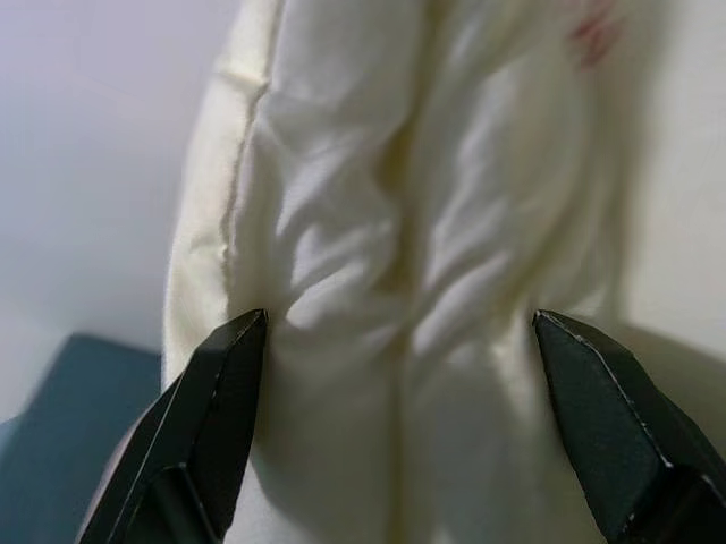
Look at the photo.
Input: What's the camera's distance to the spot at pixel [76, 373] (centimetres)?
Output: Roughly 86.0 cm.
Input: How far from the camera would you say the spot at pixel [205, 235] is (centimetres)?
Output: Roughly 10.2 cm.
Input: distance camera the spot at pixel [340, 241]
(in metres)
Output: Roughly 0.099 m.
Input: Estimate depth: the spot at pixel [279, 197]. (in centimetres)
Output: Roughly 9.7 cm.
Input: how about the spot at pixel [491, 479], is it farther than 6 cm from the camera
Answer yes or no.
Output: Yes.
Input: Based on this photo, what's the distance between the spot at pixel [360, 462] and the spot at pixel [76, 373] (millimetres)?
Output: Roughly 945 mm.
